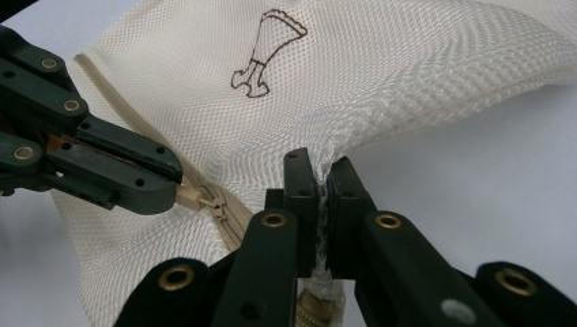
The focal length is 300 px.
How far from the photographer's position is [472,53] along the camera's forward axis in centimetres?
13.1

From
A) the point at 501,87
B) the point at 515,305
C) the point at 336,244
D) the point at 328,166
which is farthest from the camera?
the point at 501,87

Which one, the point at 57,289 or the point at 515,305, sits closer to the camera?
the point at 515,305

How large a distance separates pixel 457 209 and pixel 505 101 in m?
0.093

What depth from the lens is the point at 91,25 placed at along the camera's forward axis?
34.6 cm

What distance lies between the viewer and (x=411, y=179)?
18.8 cm

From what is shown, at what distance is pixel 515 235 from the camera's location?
163 millimetres

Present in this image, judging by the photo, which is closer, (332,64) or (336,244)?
(336,244)

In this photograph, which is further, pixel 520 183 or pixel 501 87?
pixel 520 183

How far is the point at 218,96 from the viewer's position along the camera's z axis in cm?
24.8

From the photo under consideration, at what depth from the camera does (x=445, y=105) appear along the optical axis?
0.120m

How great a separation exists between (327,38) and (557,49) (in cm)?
14.3

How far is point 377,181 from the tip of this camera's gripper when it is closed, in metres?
0.092

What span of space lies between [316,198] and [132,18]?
0.338 m

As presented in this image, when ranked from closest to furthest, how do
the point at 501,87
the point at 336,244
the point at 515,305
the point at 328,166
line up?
1. the point at 515,305
2. the point at 336,244
3. the point at 328,166
4. the point at 501,87

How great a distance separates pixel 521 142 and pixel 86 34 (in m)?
0.433

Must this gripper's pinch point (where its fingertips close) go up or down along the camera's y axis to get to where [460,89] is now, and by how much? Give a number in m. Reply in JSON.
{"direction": "up", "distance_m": 0.039}

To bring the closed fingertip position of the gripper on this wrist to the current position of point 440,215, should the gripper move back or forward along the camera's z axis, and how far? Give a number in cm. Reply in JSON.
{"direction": "forward", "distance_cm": 6.2}

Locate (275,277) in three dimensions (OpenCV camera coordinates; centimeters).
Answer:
(-0.2, 2.1, 5.5)

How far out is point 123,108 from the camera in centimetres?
26.2

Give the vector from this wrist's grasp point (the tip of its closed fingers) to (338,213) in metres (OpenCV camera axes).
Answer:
(0.005, 0.005, -0.031)

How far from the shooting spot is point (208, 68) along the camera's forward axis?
0.267 metres

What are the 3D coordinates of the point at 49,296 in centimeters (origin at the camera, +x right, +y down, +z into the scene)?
(-17.1, 9.5, 21.1)

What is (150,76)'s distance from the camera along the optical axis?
27.8 centimetres

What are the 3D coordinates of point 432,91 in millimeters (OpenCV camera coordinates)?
(57, -29, 116)

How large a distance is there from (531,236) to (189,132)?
23.3 centimetres
